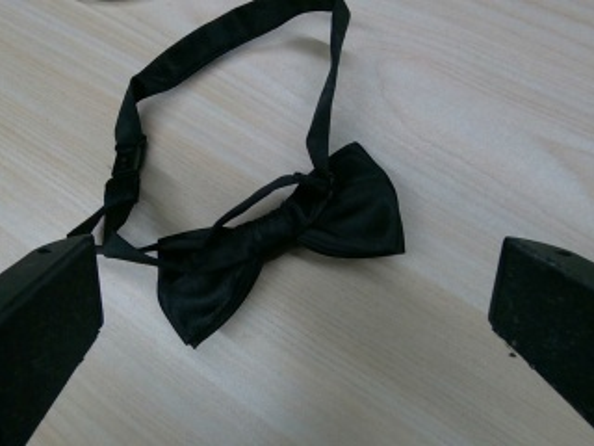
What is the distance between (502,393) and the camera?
15.3 centimetres

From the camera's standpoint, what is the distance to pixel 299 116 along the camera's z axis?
6.86 inches

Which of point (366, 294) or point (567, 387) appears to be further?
point (366, 294)

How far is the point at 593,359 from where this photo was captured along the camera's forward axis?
75 millimetres

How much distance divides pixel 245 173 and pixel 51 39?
0.410 feet

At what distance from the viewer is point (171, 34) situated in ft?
0.607

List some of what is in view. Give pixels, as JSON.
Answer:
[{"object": "black bow tie", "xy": [275, 244]}]

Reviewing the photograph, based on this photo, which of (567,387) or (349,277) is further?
(349,277)

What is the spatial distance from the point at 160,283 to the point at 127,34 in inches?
4.83

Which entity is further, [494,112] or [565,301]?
[494,112]

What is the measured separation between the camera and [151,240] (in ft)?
0.565

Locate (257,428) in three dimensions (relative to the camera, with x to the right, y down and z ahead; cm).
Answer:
(-1.6, 8.1, 15.8)

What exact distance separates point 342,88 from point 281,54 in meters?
0.032

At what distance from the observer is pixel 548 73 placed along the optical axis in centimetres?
16.8

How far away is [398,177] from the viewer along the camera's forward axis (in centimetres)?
16.7

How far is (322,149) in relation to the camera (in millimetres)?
161

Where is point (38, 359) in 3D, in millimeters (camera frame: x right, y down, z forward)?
(-44, 23, 64)

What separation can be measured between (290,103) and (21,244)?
140 millimetres
